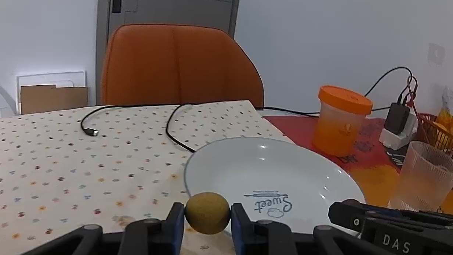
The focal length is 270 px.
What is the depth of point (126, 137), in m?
0.415
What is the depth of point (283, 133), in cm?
51.9
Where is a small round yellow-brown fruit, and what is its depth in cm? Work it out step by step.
Location: (207, 212)
Opposite edges: (207, 192), (207, 234)
Span in pixels = 234 - 192 = 42 px
True span ~ 2.3 cm
Depth = focal length * true span / span in pixels = 270 * 2.3 / 42 = 14.8 cm
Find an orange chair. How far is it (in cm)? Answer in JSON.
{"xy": [179, 65], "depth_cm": 72.3}
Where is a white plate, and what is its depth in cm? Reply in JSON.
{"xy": [267, 168], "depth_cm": 36.4}
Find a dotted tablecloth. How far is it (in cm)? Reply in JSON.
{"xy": [28, 164], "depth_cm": 31.5}
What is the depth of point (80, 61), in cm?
151.5
